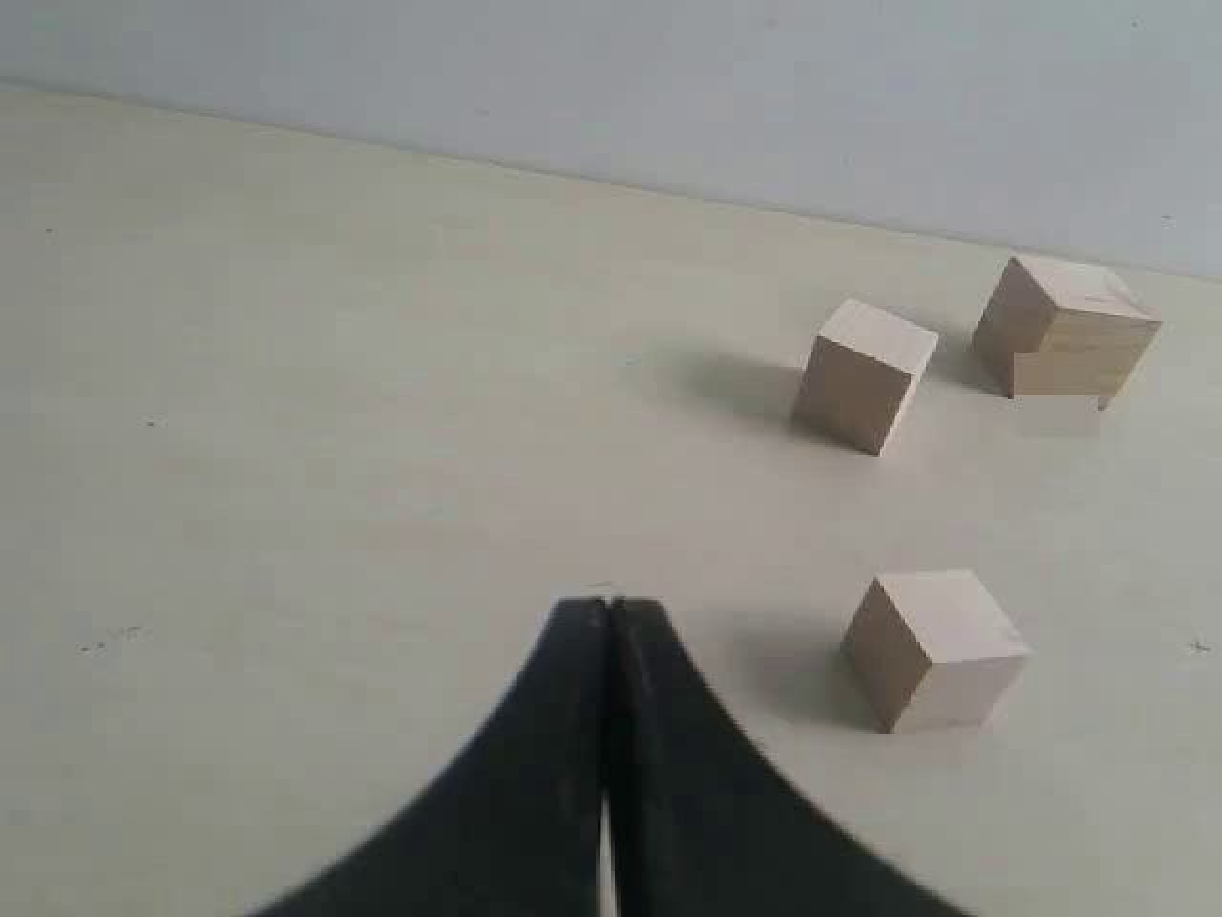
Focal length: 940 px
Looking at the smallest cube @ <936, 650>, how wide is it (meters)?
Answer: Something like 0.060 meters.
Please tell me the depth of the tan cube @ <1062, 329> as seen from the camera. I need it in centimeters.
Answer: I'd say 49.9 centimeters.
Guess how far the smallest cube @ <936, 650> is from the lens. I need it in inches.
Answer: About 12.1 inches.
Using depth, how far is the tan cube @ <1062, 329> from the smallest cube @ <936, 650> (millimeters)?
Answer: Roughly 262 millimeters.
